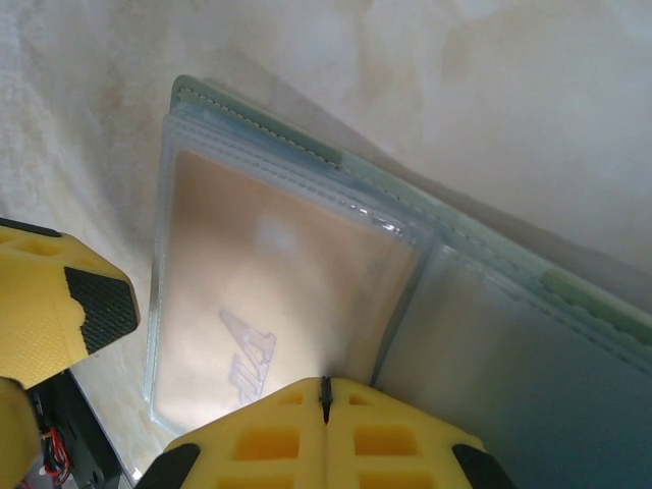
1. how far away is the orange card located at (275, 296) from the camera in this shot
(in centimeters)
Approximately 9.4 centimeters.
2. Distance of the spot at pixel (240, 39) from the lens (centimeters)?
9.6 centimeters from the camera.
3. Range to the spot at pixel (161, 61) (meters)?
It's roughly 0.119 meters from the lens.
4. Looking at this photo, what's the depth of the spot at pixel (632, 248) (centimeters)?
It's roughly 5.6 centimeters from the lens.
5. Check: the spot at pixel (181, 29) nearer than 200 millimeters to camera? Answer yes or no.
yes
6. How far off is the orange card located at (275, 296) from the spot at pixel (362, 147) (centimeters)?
About 3.9 centimeters, straight-line.
